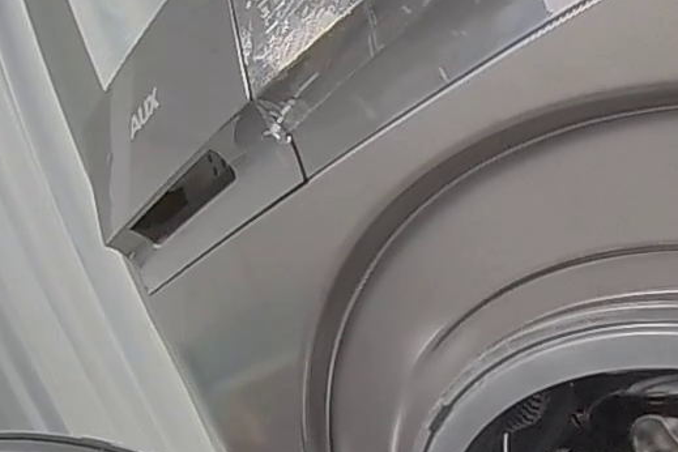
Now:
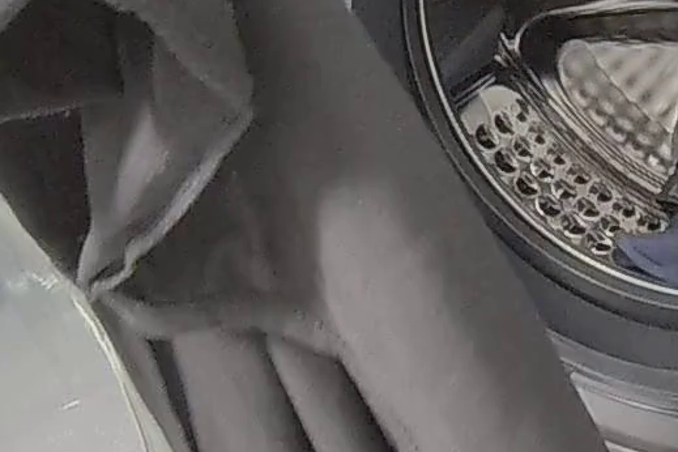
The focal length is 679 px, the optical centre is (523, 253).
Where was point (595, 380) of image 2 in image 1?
out of view
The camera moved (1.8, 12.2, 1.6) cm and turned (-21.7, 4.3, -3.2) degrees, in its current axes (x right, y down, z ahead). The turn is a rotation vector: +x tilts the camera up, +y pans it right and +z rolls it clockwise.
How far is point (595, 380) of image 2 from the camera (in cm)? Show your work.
In image 1: out of view, so can't triangulate
Estimated depth ~ 38.6 cm
